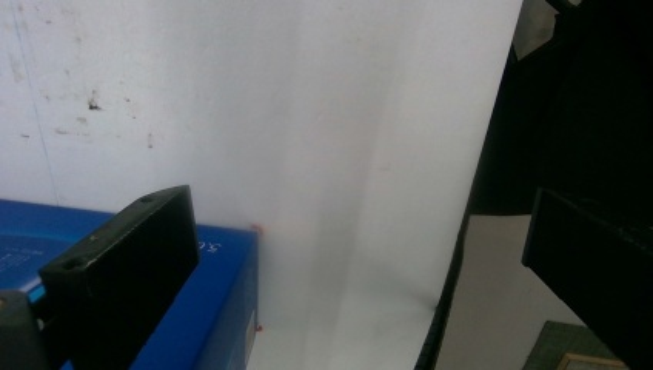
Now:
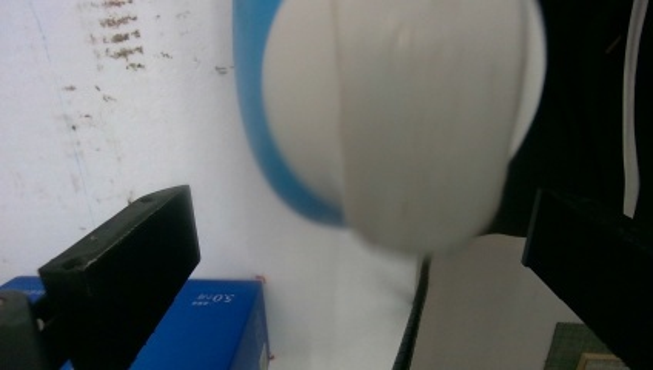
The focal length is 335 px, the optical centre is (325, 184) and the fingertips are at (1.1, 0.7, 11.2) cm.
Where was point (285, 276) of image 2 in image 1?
[287, 230]
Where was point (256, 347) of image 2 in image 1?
[243, 313]
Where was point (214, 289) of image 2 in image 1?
[200, 235]
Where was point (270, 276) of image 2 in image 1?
[268, 228]
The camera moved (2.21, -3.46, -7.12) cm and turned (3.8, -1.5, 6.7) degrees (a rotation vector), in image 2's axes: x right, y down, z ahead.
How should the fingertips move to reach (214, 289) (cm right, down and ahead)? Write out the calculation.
In image 1: (200, 235)
Lens distortion: small
With the camera's turn undone = (200, 235) rotated by (-3.8, 1.5, -6.7) degrees = (216, 271)
Parallax in y = 271 - 289 = -18 px
Pixels from centre = 271 - 184 = 87 px
Depth = (focal length · move down - pixels from centre · move ahead) / parallax = (335 · (-3.46) - 87 · (-7.12)) / (-18) = (-1159.1 - (-619.44)) / (-18) = -539.66 / (-18) = 30.0 cm
Right of the camera = (x - centre x) · depth / focal length = (214 - 325) · 30.0 / 335 = -9.9 cm
Down from the camera = (y - centre y) · depth / focal length = (289 - 184) · 30.0 / 335 = 9.4 cm
Offset = (right, down, depth) - fingertips = (-9.9, 9.4, 30.0) - (1.1, 0.7, 11.2) = (-11.0, 8.7, 18.8) cm
Would closing now pinch that exact spot? no
